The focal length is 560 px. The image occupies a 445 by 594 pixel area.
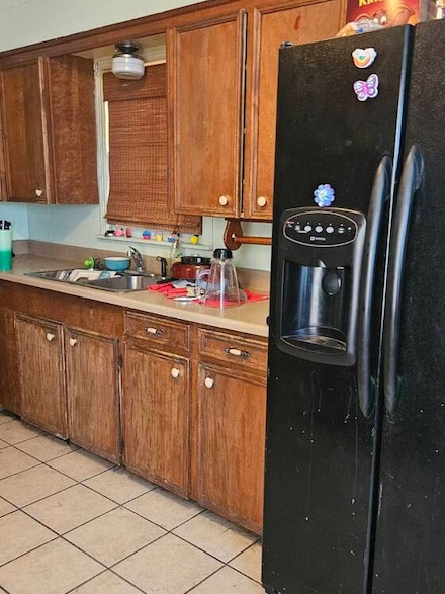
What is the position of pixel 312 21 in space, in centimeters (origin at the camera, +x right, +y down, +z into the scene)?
(34, -104, 214)

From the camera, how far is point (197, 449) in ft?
7.88

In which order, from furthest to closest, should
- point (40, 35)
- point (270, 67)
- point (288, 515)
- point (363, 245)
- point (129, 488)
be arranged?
point (40, 35) > point (129, 488) > point (270, 67) > point (288, 515) > point (363, 245)

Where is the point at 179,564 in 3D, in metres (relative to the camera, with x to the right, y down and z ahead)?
(-0.17, 1.03, 2.15)

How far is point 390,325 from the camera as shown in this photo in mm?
1456

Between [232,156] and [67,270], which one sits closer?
[232,156]

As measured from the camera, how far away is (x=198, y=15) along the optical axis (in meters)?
2.50

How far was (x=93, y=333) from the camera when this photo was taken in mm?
2796

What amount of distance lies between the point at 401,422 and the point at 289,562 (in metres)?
0.68

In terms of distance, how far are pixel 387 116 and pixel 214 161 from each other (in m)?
1.16

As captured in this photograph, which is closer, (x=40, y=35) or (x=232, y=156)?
(x=232, y=156)

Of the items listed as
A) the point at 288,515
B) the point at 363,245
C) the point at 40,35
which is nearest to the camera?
the point at 363,245

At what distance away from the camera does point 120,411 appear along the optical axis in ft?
8.97

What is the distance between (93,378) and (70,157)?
1424mm

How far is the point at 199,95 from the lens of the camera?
2507 mm

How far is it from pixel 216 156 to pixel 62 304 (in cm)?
115

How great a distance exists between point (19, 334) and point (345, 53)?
8.15ft

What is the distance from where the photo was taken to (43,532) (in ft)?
7.68

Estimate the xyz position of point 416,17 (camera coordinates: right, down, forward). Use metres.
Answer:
(0.56, -0.80, 1.61)

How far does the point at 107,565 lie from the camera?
7.02ft

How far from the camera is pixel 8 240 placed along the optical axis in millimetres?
3400

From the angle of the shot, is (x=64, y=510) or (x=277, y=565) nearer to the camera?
(x=277, y=565)

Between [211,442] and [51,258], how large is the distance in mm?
2182
